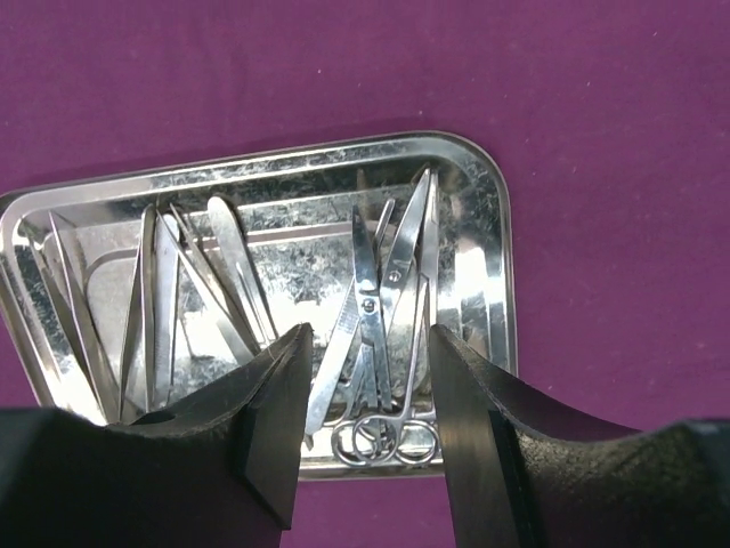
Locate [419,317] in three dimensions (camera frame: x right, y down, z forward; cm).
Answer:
(2.1, 1.7, 20.9)

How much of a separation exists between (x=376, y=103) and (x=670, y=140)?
0.118 meters

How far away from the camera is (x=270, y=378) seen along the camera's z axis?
0.096m

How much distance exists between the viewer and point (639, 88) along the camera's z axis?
171mm

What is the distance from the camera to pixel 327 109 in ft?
0.607

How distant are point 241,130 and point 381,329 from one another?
0.108 m

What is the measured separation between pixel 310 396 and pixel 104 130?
15.6cm

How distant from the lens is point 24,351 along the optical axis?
23.5cm

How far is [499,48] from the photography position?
0.172 m

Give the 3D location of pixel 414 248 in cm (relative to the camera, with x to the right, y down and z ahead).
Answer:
(1.8, -1.4, 19.9)

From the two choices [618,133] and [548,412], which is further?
[618,133]

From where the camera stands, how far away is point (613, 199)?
0.184 m

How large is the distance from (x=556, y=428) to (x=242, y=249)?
0.171 m

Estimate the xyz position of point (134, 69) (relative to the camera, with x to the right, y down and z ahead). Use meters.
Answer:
(-0.102, -0.090, 0.188)

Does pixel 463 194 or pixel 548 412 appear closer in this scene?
pixel 548 412

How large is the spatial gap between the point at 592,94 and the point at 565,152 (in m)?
0.023

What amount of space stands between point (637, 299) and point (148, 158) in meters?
0.226

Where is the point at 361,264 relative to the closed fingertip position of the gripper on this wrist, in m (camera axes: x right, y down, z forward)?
(-0.005, -0.026, 0.055)

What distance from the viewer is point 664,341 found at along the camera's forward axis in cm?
20.1

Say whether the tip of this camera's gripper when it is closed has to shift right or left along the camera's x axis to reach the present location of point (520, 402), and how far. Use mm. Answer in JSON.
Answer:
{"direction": "right", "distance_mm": 28}

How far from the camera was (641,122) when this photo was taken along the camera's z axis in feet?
0.573

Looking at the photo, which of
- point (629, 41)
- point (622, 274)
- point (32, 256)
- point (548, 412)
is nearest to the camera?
point (548, 412)

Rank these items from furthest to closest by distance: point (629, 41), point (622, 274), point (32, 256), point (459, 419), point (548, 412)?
point (32, 256)
point (622, 274)
point (629, 41)
point (459, 419)
point (548, 412)

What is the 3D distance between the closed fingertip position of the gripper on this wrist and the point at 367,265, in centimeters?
6.0

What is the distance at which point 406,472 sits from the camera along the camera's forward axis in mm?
234

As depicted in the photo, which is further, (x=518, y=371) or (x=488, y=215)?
(x=518, y=371)

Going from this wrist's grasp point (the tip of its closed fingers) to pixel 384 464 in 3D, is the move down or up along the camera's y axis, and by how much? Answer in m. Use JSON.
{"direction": "down", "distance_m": 0.078}
